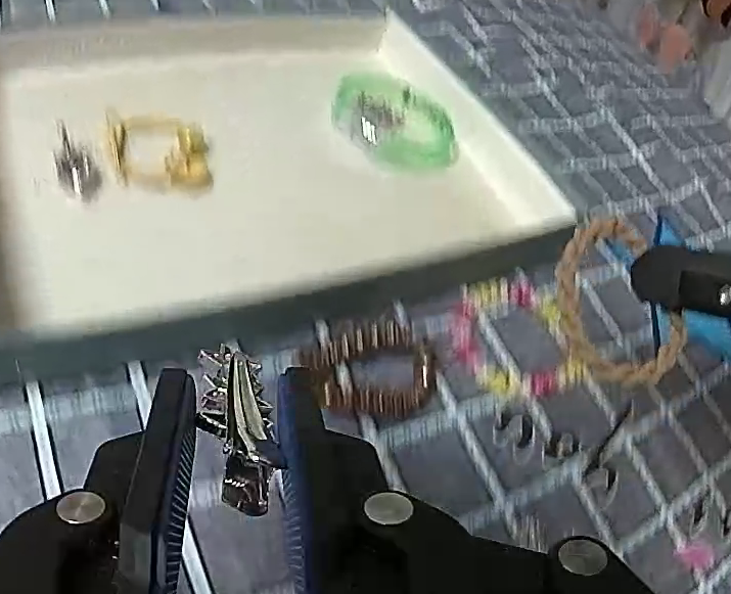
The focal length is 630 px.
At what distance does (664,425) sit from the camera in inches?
11.42

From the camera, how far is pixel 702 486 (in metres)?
0.274

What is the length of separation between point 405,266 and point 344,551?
0.186m

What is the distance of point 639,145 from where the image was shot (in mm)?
465

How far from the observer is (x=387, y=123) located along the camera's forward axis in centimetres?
36.7

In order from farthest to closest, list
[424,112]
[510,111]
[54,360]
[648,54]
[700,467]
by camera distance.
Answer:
[648,54], [510,111], [424,112], [700,467], [54,360]

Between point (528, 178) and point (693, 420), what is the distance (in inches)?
6.45

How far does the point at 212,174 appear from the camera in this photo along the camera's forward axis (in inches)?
11.69

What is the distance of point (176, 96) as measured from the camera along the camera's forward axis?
328 millimetres

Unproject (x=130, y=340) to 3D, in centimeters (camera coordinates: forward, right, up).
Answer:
(20.6, -8.0, -1.6)

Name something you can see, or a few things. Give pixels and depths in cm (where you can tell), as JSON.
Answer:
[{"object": "silver hair clip", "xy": [239, 430], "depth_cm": 12.4}, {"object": "tray", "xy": [230, 333]}, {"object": "gold bracelet", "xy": [158, 151]}, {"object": "braided rope bracelet", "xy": [620, 298]}, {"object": "green bangle", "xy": [394, 121]}]

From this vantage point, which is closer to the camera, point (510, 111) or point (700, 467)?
point (700, 467)

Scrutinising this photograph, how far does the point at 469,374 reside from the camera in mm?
272

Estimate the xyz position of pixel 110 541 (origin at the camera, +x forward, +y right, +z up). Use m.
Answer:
(0.071, -0.031, -0.032)

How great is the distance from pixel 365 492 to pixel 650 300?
15.8cm

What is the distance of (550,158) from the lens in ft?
1.352

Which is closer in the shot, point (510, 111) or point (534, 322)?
point (534, 322)

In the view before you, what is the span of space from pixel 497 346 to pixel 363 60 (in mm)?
233
